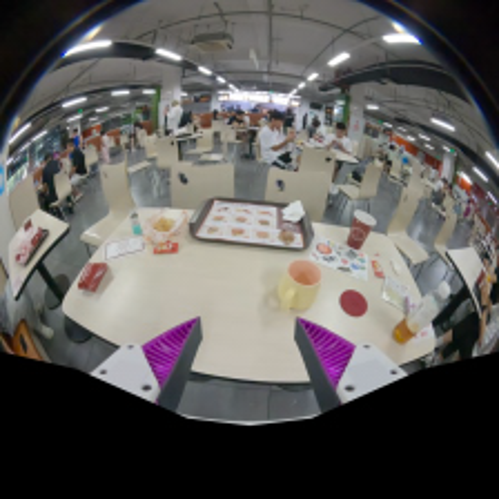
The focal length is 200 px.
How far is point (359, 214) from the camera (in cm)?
59.9
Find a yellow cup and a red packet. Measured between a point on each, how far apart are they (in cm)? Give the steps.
Yellow cup: at (299, 288), depth ≈ 40.2 cm
Red packet: at (92, 275), depth ≈ 42.4 cm
Gap across the image ≈ 56.8 cm
Depth gap = 42.4 - 40.2 = 2.2 cm
Straight-line distance = √(gap across the image² + depth gap²) = √(56.8² + 2.2²) = 56.8 cm
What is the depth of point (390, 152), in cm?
407.5
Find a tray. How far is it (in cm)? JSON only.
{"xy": [304, 228], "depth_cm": 69.1}
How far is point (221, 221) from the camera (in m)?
0.716
